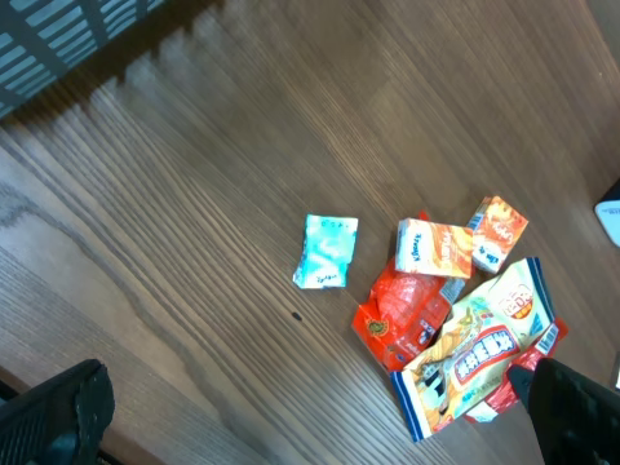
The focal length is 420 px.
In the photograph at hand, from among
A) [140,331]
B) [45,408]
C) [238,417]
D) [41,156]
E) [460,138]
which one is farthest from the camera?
[460,138]

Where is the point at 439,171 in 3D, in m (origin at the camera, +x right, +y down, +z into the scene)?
(0.145, -0.068, 0.465)

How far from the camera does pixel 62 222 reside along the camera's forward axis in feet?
1.180

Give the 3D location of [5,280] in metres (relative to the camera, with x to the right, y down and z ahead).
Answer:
(-0.253, 0.040, 0.352)

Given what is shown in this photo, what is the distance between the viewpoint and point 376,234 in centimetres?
45.0

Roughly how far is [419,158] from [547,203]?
0.194 m

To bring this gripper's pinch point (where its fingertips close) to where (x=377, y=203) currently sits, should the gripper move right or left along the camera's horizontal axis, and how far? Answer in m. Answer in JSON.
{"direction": "right", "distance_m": 0.071}

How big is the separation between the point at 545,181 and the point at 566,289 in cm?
15.0

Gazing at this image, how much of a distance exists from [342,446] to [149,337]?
246 mm

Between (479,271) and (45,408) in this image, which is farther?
(479,271)

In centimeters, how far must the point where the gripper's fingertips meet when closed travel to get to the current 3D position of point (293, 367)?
36.0

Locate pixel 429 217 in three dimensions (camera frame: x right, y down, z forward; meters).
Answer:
(0.134, -0.017, 0.467)

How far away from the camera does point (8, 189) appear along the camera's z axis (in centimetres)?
34.5

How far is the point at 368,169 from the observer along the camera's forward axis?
43.8cm

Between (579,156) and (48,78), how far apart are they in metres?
0.578

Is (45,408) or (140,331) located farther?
(140,331)

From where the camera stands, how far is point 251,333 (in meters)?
0.420

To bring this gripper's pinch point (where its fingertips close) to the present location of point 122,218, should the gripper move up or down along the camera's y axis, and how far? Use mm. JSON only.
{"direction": "up", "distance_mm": 46}

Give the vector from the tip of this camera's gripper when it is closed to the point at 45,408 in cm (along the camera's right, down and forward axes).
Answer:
(-4.9, -0.3, -2.0)

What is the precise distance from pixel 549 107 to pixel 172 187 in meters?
0.447

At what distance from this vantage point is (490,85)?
47.2 centimetres

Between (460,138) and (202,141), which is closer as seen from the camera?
(202,141)

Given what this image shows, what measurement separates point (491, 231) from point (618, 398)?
41.9cm

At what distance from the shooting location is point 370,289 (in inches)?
17.90

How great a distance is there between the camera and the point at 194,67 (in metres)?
0.377

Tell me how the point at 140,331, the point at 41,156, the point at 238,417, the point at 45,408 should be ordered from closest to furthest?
the point at 45,408 < the point at 41,156 < the point at 140,331 < the point at 238,417

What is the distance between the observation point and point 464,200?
0.479 m
